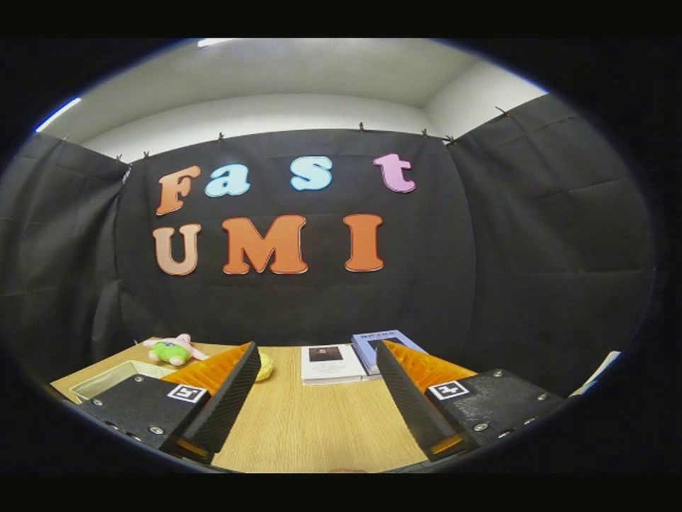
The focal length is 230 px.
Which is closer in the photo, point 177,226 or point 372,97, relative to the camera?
point 177,226

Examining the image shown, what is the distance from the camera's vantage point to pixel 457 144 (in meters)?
1.125

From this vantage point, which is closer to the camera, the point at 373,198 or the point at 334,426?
the point at 334,426

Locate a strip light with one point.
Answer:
(58, 113)

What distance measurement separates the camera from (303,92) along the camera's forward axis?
4.767 ft

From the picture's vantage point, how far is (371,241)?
1.014m

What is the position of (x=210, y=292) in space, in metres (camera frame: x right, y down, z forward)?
(-0.574, 0.183, 0.901)

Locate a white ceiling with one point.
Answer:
[319,67]

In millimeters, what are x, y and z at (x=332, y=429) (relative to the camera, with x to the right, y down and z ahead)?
(-6, 407, 347)

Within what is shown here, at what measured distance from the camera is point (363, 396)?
1.615 ft

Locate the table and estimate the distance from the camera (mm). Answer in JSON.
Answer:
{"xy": [315, 426], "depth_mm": 360}

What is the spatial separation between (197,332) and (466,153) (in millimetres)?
1780

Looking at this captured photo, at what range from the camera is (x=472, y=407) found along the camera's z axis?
0.064 meters

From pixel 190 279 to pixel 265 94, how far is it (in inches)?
67.88

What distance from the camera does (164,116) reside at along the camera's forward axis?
114.5 cm

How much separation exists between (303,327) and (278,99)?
1.886 metres

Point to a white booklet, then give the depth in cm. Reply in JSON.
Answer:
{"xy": [329, 364], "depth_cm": 66.3}

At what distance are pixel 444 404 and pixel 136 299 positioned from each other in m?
1.329

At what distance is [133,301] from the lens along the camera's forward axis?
81.6cm

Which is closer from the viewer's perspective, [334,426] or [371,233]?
[334,426]

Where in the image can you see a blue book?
(379, 345)

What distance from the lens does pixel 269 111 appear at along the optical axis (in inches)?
54.12

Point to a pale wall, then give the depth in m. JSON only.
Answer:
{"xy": [283, 110], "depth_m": 1.400}
